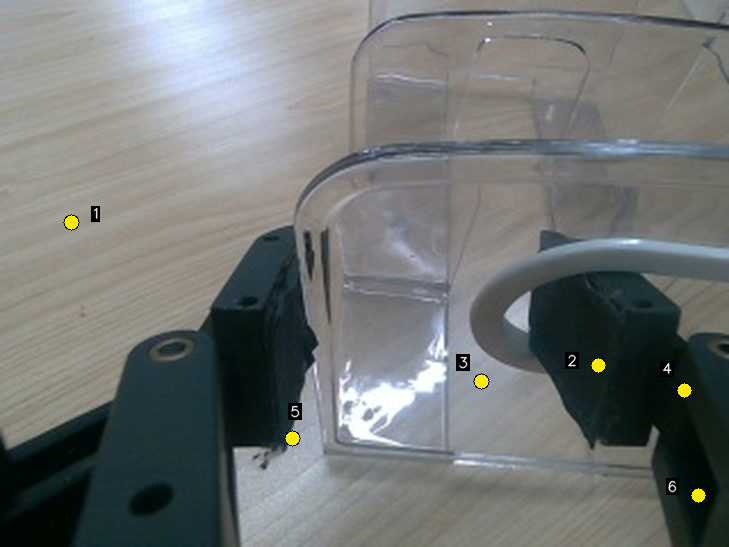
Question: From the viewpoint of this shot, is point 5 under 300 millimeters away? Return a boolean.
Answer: True

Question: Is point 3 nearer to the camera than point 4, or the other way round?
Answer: Closer: point 4

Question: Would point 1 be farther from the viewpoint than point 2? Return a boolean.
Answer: True

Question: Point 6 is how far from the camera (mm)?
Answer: Close to 64 millimeters.

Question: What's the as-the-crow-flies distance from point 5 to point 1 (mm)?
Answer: Estimated: 155 millimeters.

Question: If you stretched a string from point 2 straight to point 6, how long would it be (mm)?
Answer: Best guess: 23 millimeters.

